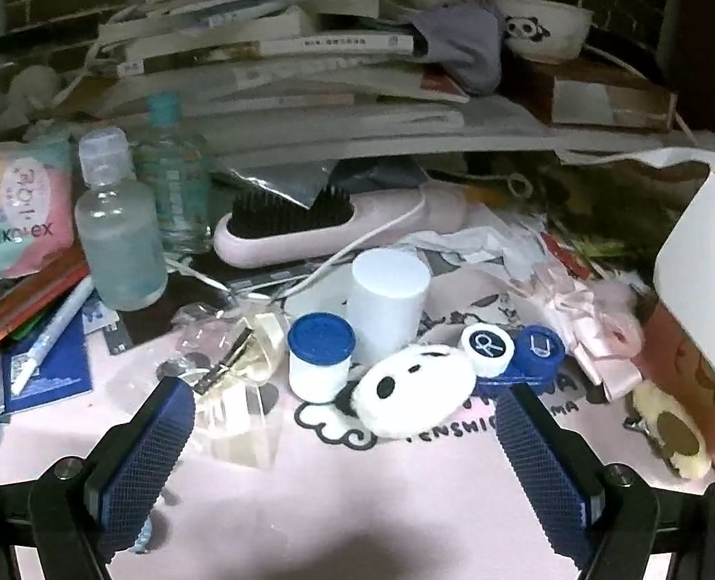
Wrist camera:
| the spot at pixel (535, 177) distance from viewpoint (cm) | 39.2 |
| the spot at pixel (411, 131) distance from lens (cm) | 28.7 |
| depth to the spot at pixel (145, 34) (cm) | 27.9 |
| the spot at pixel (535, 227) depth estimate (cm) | 33.7 |
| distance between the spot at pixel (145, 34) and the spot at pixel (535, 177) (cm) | 39.6 |
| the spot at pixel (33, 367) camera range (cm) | 17.5 |
